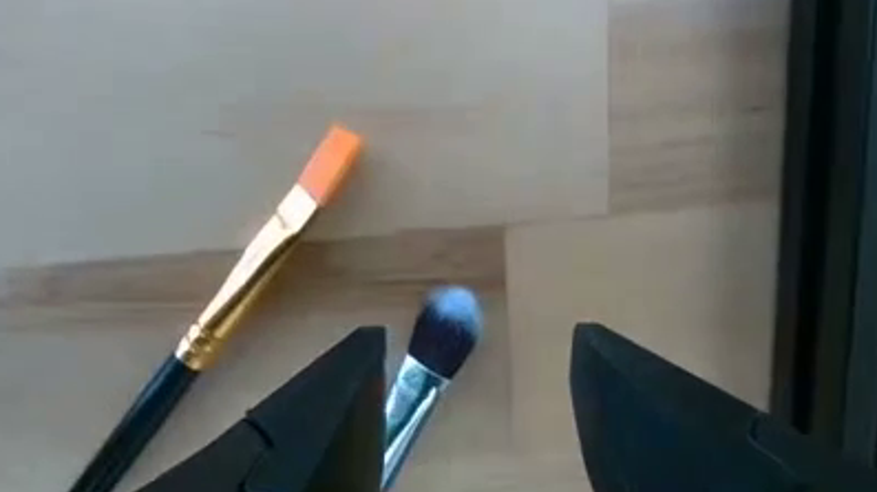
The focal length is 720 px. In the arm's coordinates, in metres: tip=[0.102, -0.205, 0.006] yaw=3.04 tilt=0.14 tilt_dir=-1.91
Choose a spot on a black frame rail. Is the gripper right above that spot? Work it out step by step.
Black frame rail: pixel (873, 179)
Where the gripper would land: (486, 328)
Error right in the image ≈ 0.058 m
Error up in the image ≈ 0.027 m
Image right, in the arm's axes = (cos(yaw), sin(yaw)) = (cos(3.04), sin(3.04)) = (-0.995, 0.101)
Image up, in the arm's axes = (-sin(yaw), cos(yaw)) = (-0.101, -0.995)
Move = error right × image right + error up × image up = 0.058 × (-0.995, 0.101) + 0.027 × (-0.101, -0.995) = (-0.060, -0.021) m
Target = tip + move = (0.102, -0.205) + (-0.060, -0.021) = (0.042, -0.226) m
Length of the move = √((-0.060)² + (-0.021)²) = 0.064 m
Lined up (within 0.02 m)? 0.064 ≥ 0.02, so no
